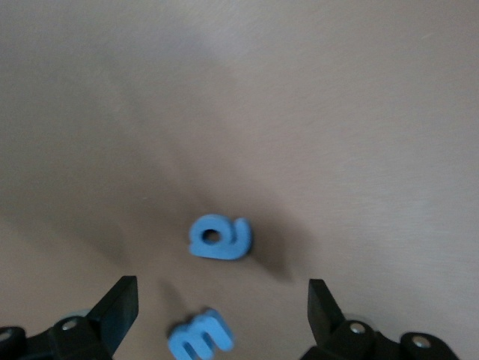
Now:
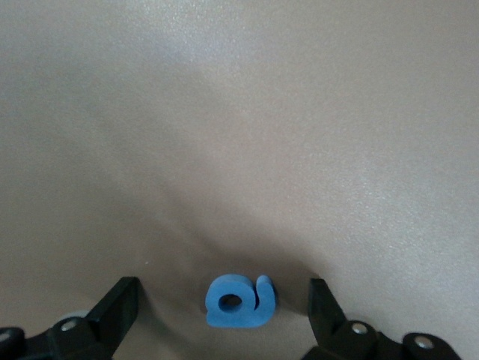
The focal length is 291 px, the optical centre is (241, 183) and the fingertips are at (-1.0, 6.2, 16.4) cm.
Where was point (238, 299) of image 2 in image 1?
[218, 235]
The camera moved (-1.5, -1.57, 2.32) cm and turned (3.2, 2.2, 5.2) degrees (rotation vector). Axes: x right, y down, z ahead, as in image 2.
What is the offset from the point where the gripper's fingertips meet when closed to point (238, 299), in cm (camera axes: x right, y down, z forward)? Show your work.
Match in image 1: (218, 235)
Lens distortion: small
With the camera's turn undone = (218, 235) rotated by (-3.2, -2.2, -5.2) degrees = (212, 255)
Parallax in y = 255 − 299 = -44 px
Pixels from centre = 255 − 183 = 72 px
Depth = (focal length × move down − pixels from centre × move ahead) / parallax = (291 × (-1.57) − 72 × 2.32) / (-44) = (-456.87 − 167.04) / (-44) = -623.91 / (-44) = 14.2 cm
Right of the camera = (x − centre x) × depth / focal length = (238 − 241) × 14.2 / 291 = -0.1 cm
Down from the camera = (y − centre y) × depth / focal length = (299 − 183) × 14.2 / 291 = 5.7 cm
Offset = (right, down, depth) − fingertips = (-0.1, 5.7, 14.2) − (-1.0, 6.2, 16.4) = (0.9, -0.5, -2.2) cm
Would closing now pinch that exact spot? yes
